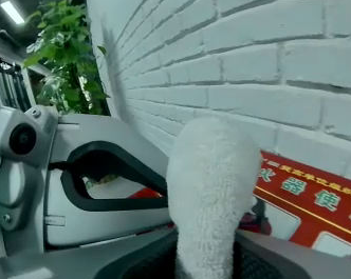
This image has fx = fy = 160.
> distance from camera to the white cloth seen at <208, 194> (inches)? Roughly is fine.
about 3 inches
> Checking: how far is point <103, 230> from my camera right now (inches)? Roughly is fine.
about 4 inches
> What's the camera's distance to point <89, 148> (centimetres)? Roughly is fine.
about 11 centimetres
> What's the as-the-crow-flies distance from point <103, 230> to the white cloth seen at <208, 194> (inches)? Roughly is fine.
about 3 inches
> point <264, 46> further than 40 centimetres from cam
no
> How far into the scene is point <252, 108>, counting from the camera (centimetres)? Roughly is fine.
about 27 centimetres
